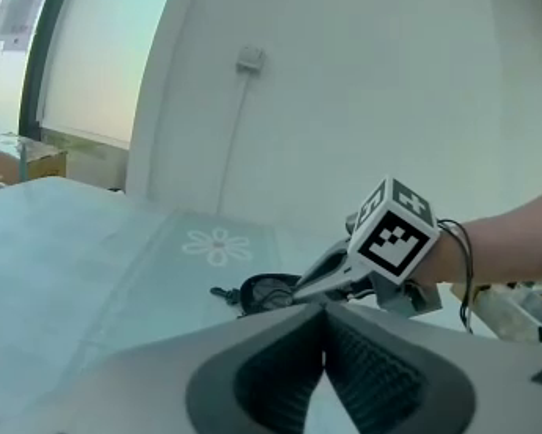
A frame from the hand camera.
Query: Can you tell if the spot at pixel (368,277) is closer to the camera than the spot at pixel (365,25)? Yes or no?
Result: Yes
Query: How far is the spot at pixel (286,58) located from the spot at pixel (368,277)? Reply in plain English.
Result: I'd say 0.820 m.
Query: Give the depth of the spot at pixel (291,176) relative to the camera. Reply in plain English.
Result: That's 0.900 m.
